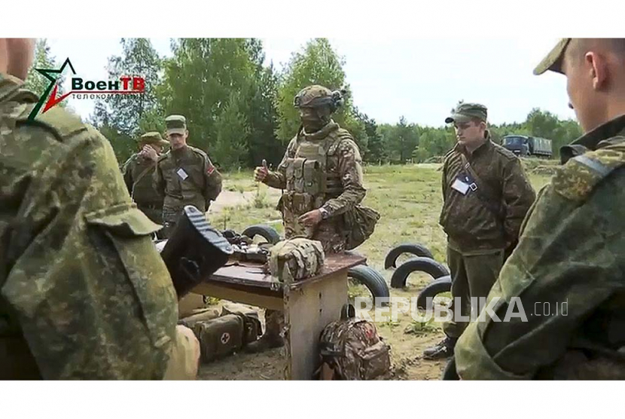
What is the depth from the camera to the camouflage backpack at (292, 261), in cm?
257.8
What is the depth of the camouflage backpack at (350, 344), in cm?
273.2
